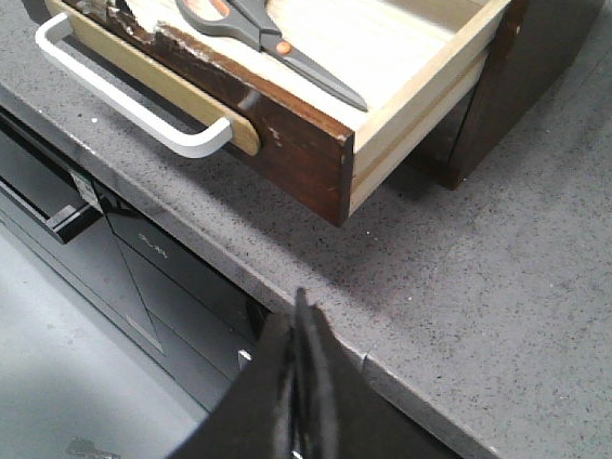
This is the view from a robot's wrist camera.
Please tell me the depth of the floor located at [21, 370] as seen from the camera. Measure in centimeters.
Looks like 129.8 cm.
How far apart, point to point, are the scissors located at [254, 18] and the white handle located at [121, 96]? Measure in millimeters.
Roughly 131 mm.
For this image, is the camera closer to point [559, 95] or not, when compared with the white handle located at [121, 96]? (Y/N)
N
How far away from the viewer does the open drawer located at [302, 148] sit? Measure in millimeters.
279 mm.
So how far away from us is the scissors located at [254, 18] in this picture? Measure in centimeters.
Estimated at 39.3 cm.
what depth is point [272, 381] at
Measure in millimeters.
Maybe 85 mm.
